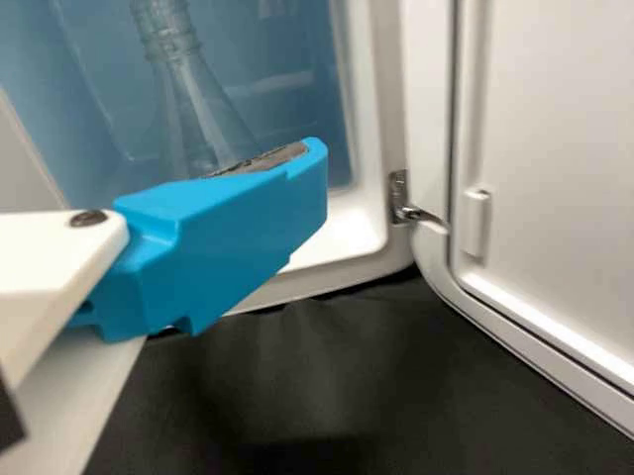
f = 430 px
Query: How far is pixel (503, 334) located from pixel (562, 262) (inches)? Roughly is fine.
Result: 2 in
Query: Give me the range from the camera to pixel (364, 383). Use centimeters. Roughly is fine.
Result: 23 cm
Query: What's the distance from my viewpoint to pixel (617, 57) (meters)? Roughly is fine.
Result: 0.13 m
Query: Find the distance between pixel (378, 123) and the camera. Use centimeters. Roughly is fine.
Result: 22 cm
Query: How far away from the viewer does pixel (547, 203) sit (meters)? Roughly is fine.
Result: 0.17 m
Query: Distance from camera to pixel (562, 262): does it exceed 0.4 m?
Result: Nope
